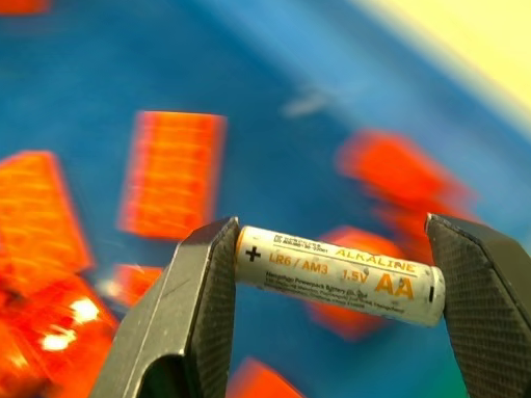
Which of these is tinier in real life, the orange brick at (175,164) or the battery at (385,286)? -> battery
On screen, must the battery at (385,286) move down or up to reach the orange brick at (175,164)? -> up
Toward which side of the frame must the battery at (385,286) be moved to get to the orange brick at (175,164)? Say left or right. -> left
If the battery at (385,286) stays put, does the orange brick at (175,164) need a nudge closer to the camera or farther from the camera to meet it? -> closer
